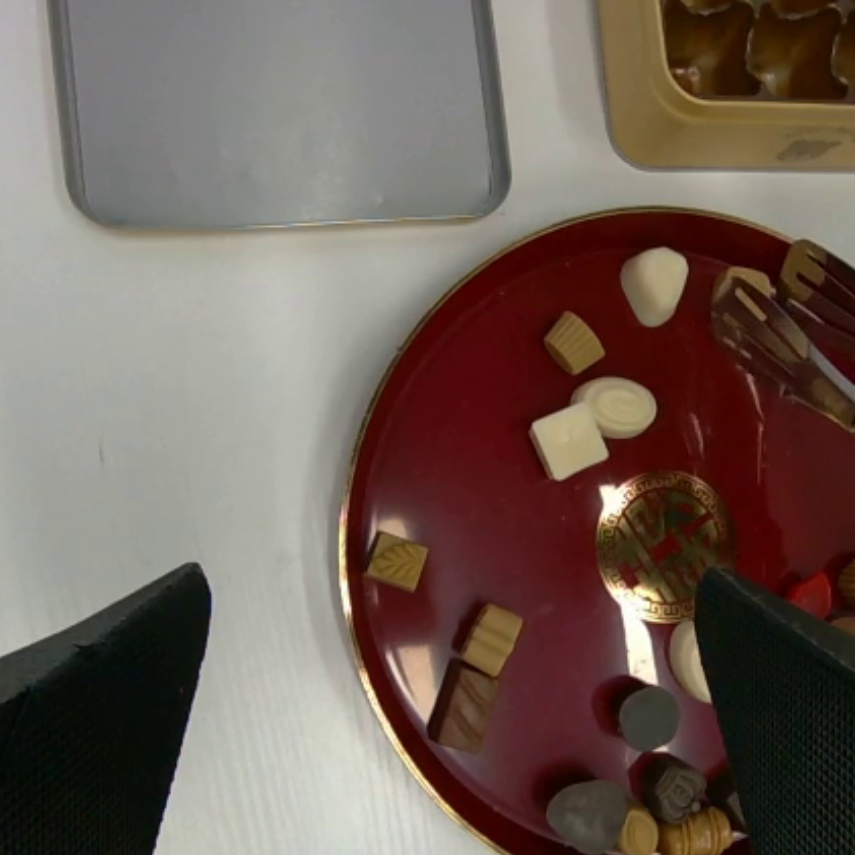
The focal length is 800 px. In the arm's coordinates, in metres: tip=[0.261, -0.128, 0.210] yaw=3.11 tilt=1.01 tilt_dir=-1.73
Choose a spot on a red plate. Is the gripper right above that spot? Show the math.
Red plate: at (447, 476)
Spot straight below the gripper: (365, 586)
Gap right in the image ≈ 0.035 m
Gap up in the image ≈ 0.048 m
Image right, in the arm's axes = (cos(yaw), sin(yaw)) = (cos(3.11), sin(3.11)) = (-1.000, 0.032)
Image up, in the arm's axes = (-sin(yaw), cos(yaw)) = (-0.032, -1.000)
Move = gap right * image right + gap up * image up = 0.035 * (-1.000, 0.032) + 0.048 * (-0.032, -1.000) = (-0.037, -0.047) m
Target = tip + move = (0.261, -0.128) + (-0.037, -0.047) = (0.224, -0.175) m
Distance to move = sqrt((-0.037)^2 + (-0.047)^2) = 0.060 m
Lined up (within 0.02 m)? 0.060 >= 0.02, so no
